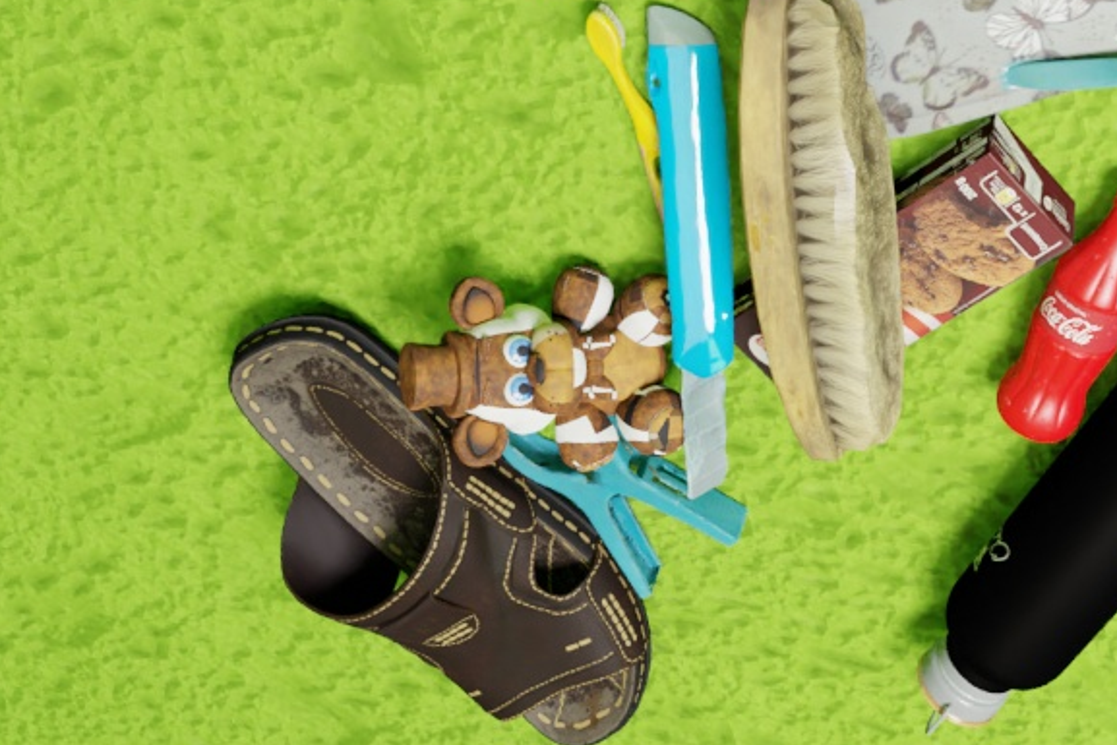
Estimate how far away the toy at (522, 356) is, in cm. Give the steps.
Opposite edges: (401, 392), (679, 394)
True size ≈ 11.5 cm
Size in the image = √((679 - 401)² + (394 - 392)²) = 278 px
Focal length ≈ 1780 px
Depth = focal length × true size / size in the image = 1780 × 11.5 / 278 = 73.6 cm
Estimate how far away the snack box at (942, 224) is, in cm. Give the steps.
Opposite edges: (759, 366), (1048, 170)
True size ≈ 14.0 cm
Size in the image = √((1048 - 759)² + (366 - 170)²) = 349 px
Depth = focal length × true size / size in the image = 1780 × 14.0 / 349 = 71.4 cm
